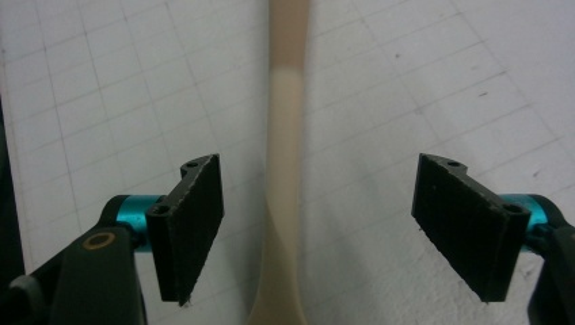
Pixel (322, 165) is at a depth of 13.4 centimeters.
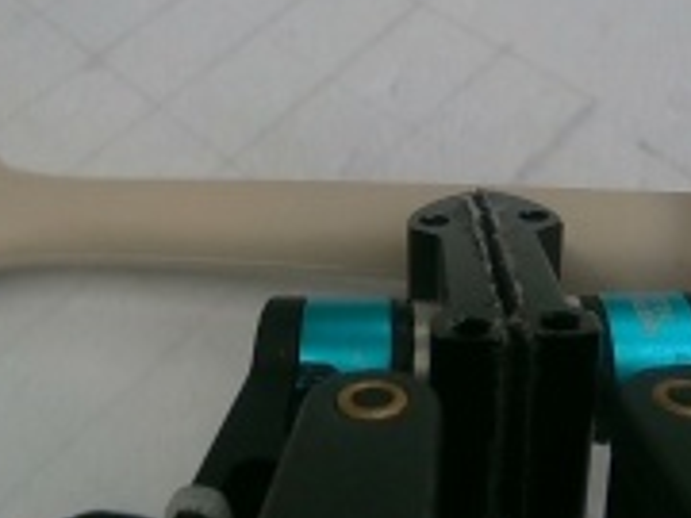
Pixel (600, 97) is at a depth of 13.5 centimeters.
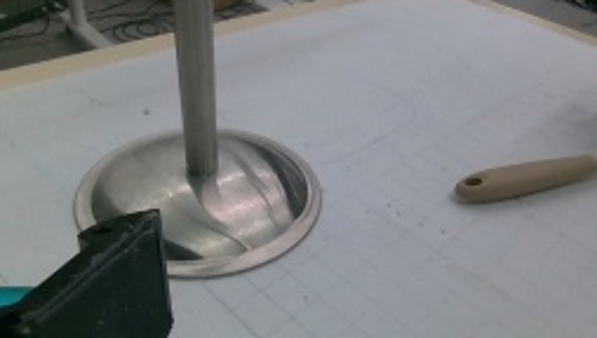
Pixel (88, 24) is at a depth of 196.1 centimeters.
